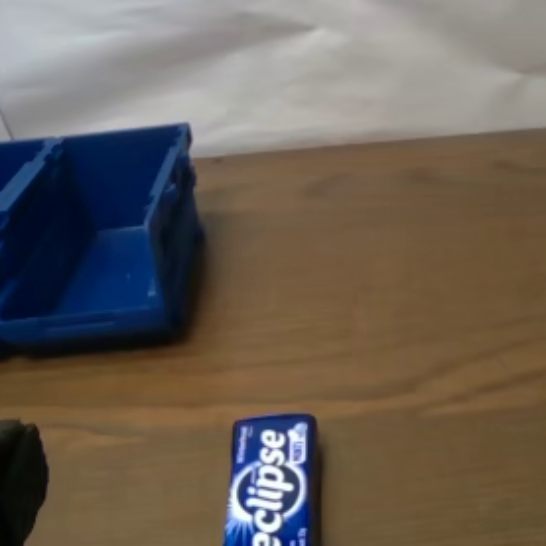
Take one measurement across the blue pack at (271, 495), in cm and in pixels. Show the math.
Physical size ≈ 3.6 cm
Edges: (230, 496), (318, 494)
Size in pixels = √((318 − 230)² + (496 − 494)²) = 88 px
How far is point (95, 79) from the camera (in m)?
0.561
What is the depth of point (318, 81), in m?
0.571
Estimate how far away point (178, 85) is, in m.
0.566
